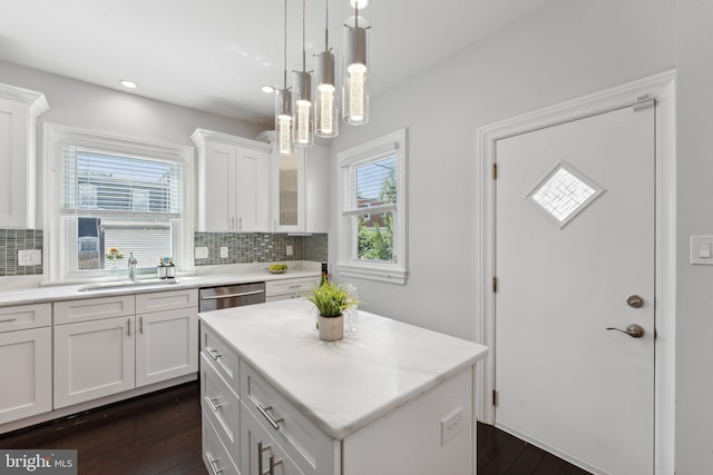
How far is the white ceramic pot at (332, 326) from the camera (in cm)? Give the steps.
Endpoints: (331, 317), (331, 341)
Actual span ≈ 10.6 cm
Span in pixels = 341 − 317 = 24 px
Focal length ≈ 300 px
Depth = focal length × actual span ÷ span in pixels = 300 × 10.6 ÷ 24 = 132.5 cm
